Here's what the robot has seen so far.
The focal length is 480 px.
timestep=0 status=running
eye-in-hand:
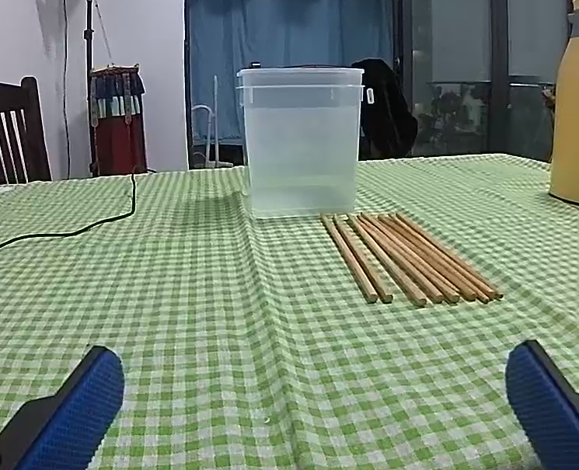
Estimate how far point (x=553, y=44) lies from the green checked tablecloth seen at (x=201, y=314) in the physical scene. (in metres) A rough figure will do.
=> 2.9
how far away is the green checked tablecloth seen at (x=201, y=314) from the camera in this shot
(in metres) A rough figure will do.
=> 0.3
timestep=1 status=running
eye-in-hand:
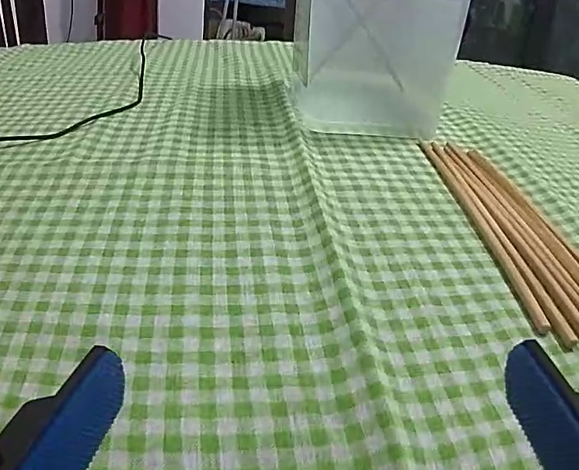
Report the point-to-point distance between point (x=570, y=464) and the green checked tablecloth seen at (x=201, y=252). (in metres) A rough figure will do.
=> 0.2
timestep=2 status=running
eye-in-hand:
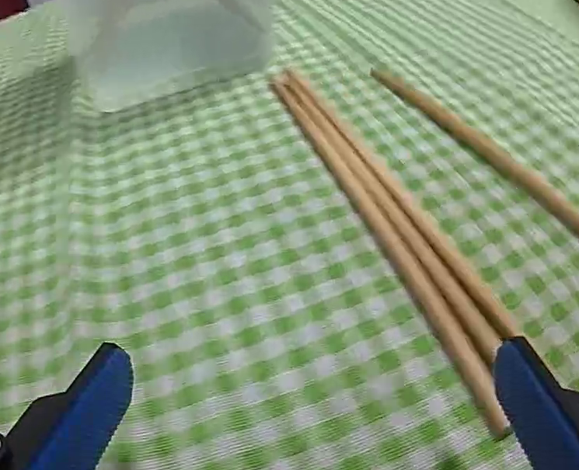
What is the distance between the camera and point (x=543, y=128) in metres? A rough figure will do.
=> 0.2
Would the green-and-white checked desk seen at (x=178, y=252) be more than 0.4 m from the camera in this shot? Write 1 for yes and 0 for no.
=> 0
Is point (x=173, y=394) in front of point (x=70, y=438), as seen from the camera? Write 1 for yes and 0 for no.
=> 0
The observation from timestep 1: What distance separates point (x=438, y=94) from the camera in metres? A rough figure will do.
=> 0.4
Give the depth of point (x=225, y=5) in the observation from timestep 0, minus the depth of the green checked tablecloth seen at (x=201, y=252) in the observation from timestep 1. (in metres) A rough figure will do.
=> 2.8
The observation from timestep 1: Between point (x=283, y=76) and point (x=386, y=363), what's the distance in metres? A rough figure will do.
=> 0.4
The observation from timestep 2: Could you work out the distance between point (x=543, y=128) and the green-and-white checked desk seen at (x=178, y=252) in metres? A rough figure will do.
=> 0.2
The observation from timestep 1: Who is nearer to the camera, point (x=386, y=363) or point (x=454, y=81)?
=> point (x=386, y=363)
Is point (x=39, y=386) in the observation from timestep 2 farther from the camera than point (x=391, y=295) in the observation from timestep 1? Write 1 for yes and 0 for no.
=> 0
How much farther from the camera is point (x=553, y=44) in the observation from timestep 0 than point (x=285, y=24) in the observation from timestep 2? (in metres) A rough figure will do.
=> 2.1
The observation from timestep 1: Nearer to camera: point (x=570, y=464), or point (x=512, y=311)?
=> point (x=570, y=464)
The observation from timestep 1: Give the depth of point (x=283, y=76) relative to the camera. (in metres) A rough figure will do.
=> 0.5
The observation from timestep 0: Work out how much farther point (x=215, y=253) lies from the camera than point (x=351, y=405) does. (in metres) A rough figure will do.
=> 0.2
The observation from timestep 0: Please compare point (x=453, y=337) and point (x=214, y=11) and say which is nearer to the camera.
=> point (x=453, y=337)
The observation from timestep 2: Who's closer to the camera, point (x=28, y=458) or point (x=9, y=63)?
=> point (x=28, y=458)
